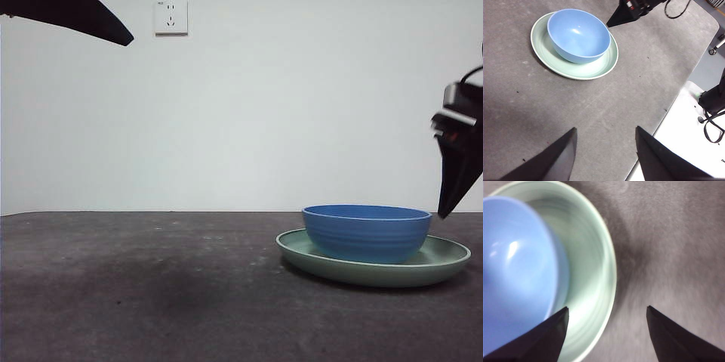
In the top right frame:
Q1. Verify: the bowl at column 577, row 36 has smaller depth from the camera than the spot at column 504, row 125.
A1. No

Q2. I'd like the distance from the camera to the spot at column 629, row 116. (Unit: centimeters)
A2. 38.0

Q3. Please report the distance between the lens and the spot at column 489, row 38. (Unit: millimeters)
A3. 349

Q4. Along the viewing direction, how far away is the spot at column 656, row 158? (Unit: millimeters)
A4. 82

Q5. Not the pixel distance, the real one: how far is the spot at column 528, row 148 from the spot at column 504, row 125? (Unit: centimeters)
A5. 5.6

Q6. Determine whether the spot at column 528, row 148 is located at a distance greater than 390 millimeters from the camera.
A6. No

